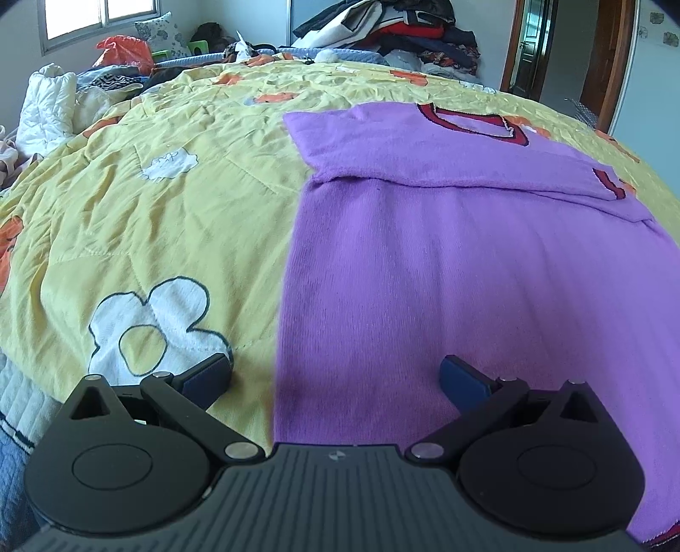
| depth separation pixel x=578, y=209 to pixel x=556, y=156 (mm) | 91 |
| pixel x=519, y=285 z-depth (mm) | 178 |
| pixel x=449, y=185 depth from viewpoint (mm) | 253 |
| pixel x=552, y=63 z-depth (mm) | 2426 |
